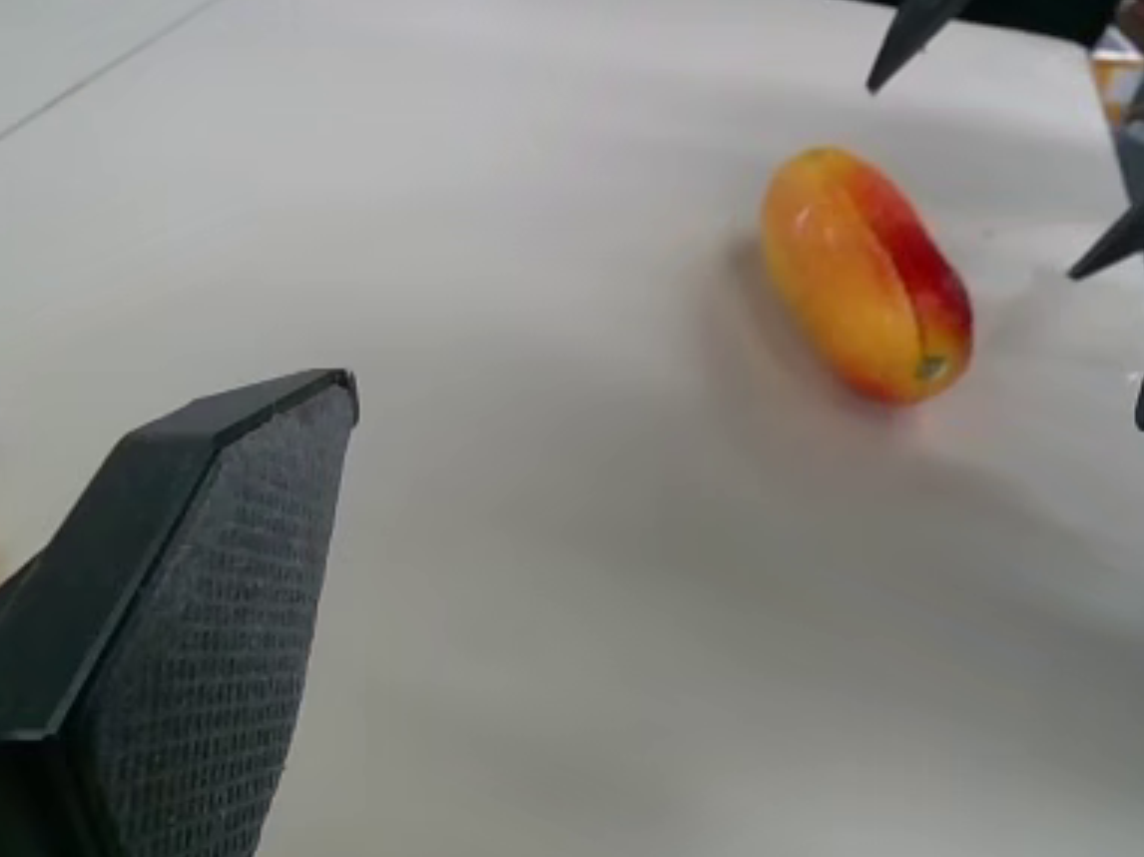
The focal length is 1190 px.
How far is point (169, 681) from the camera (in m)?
0.066
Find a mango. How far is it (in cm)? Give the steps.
Position in the image: (872, 274)
Endpoints: (796, 322), (931, 232)
Span in the image = sqrt((931 - 796)^2 + (322 - 232)^2) = 162 px
Real span ≈ 4.3 cm
Distance from the camera = focal length * real span / span in the image = 1190 * 4.3 / 162 = 31.6 cm
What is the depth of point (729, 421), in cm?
31.9
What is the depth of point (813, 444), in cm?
31.5
